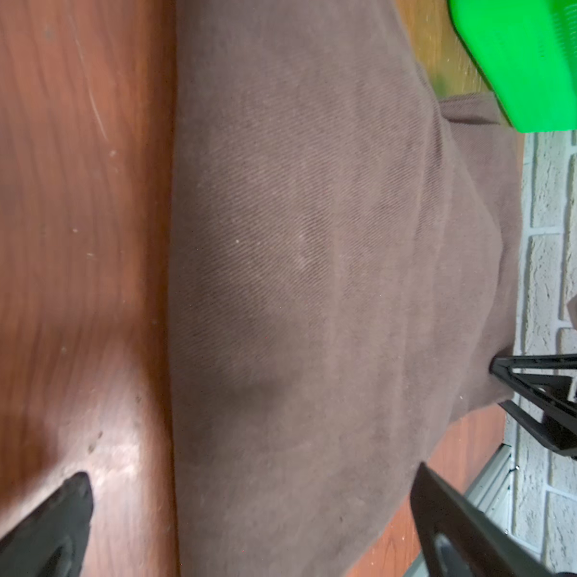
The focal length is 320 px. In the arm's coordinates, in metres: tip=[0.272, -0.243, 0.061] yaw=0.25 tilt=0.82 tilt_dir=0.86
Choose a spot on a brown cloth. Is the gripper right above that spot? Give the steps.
Brown cloth: pixel (343, 277)
Going straight down, the gripper lands at: (210, 459)
Error right in the picture ≈ 0.056 m
Error up in the picture ≈ 0.057 m
Picture right, in the arm's axes = (cos(yaw), sin(yaw)) = (cos(0.25), sin(0.25)) = (0.969, 0.247)
Picture up, in the arm's axes = (-sin(yaw), cos(yaw)) = (-0.247, 0.969)
Move = error right · picture right + error up · picture up = 0.056 · (0.969, 0.247) + 0.057 · (-0.247, 0.969) = (0.040, 0.069) m
New position = tip + move = (0.272, -0.243) + (0.040, 0.069) = (0.312, -0.174) m
Length of the move = √(0.040² + 0.069²) = 0.080 m
Lined up (within 0.02 m)? 0.080 ≥ 0.02, so no
